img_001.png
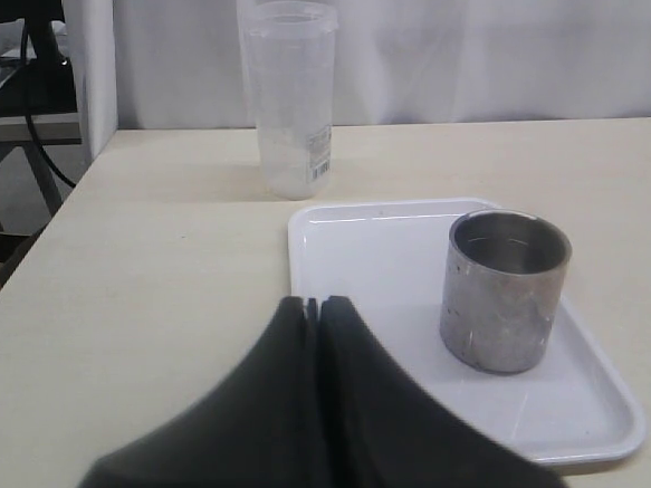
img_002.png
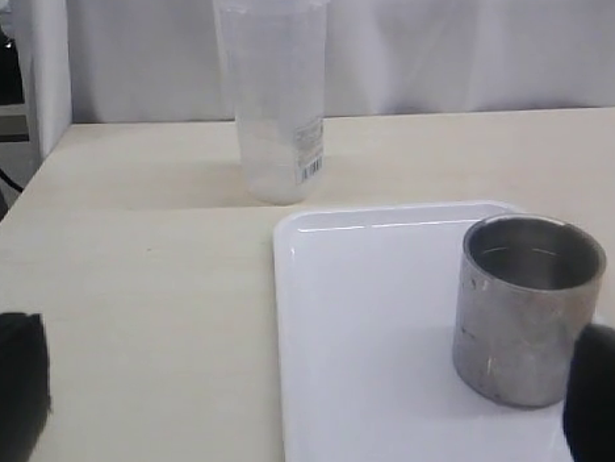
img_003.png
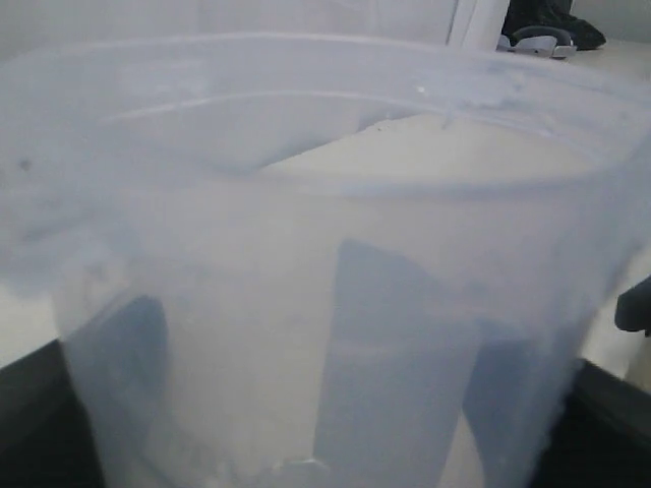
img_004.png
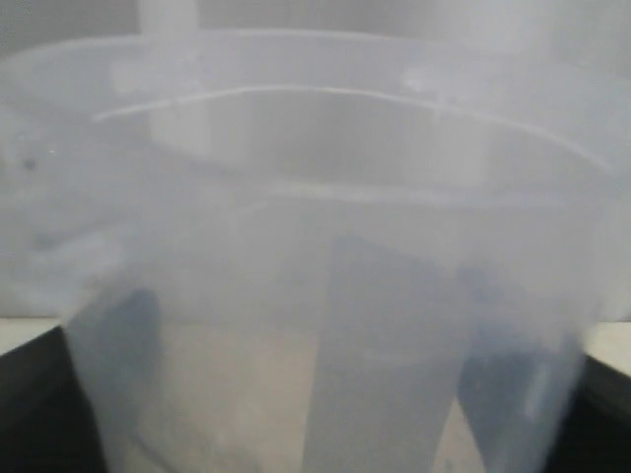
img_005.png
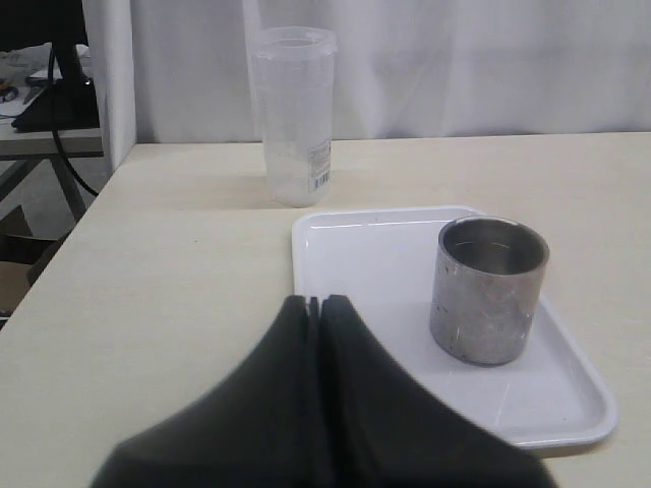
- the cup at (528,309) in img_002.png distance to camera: 31.8 cm
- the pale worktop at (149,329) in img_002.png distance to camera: 41.0 cm
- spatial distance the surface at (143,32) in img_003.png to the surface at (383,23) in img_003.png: 30.5 cm
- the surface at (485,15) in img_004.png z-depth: 19.7 cm
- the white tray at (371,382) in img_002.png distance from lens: 36.4 cm
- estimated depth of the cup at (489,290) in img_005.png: 32.0 cm
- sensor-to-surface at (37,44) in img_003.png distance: 29.9 cm
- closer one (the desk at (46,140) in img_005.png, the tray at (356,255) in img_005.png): the tray
